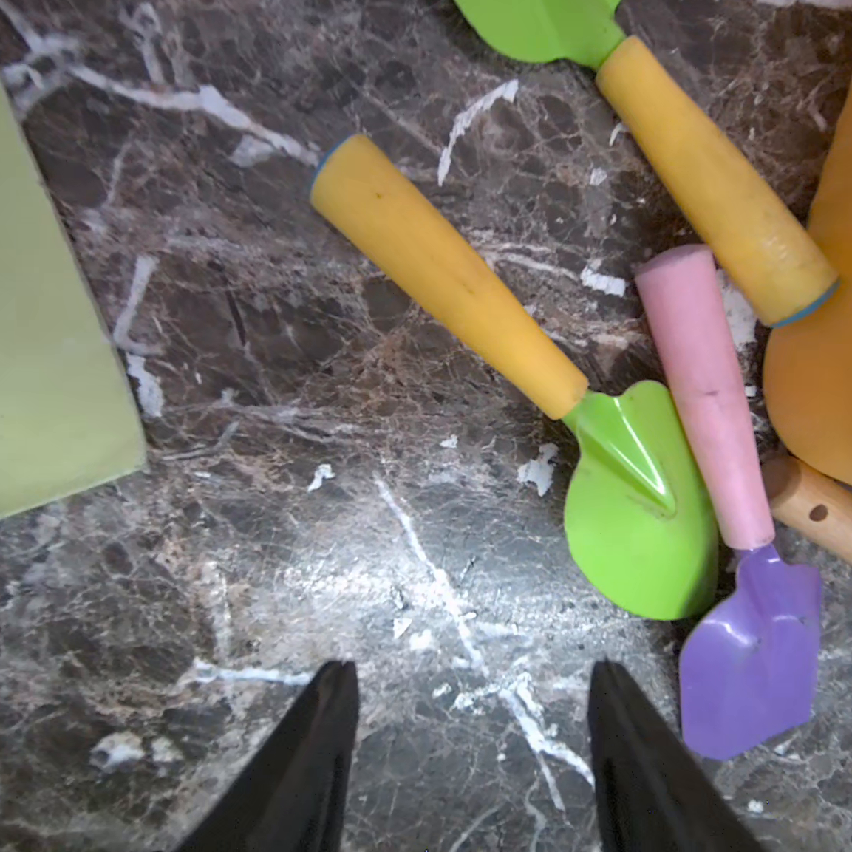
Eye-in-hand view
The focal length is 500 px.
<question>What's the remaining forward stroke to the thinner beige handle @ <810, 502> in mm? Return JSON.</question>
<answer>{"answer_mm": 90}</answer>
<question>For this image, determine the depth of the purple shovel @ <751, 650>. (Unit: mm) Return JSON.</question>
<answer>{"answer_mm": 186}</answer>
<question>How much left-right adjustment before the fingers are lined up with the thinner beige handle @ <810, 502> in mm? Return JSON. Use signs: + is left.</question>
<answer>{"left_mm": -129}</answer>
